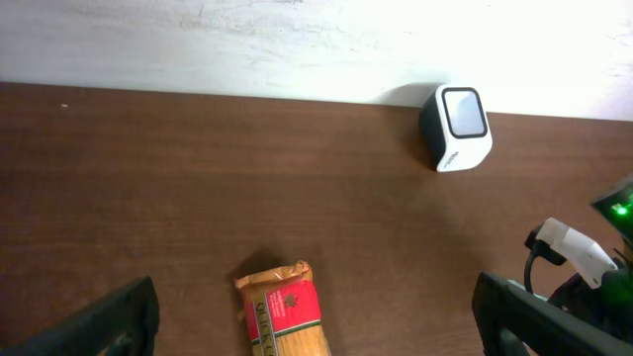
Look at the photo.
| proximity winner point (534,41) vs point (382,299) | point (382,299) |
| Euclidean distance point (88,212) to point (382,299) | 0.38 meters |
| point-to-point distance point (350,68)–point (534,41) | 0.29 meters |
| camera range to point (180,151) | 0.46 meters |
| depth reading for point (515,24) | 0.47 meters |
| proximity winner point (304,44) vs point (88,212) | point (88,212) |
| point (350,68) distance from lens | 0.51 meters |
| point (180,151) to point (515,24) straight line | 0.53 meters |
